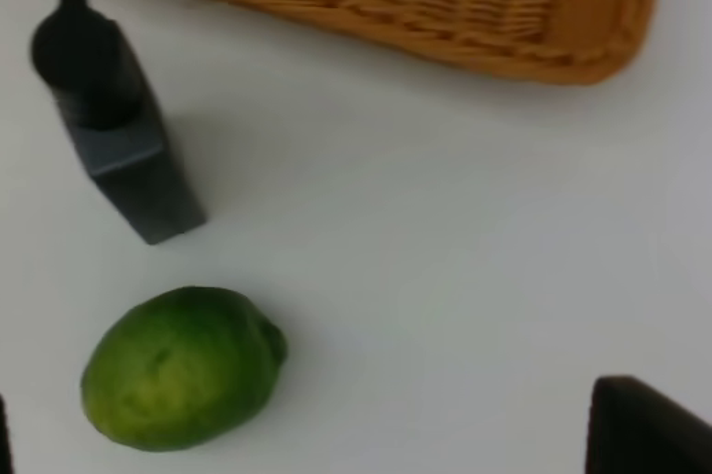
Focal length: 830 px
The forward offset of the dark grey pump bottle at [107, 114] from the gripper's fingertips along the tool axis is 18.0 centimeters.
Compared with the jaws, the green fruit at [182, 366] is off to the left.
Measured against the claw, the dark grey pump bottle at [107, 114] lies left.
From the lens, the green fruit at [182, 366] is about 32.3 centimeters away.
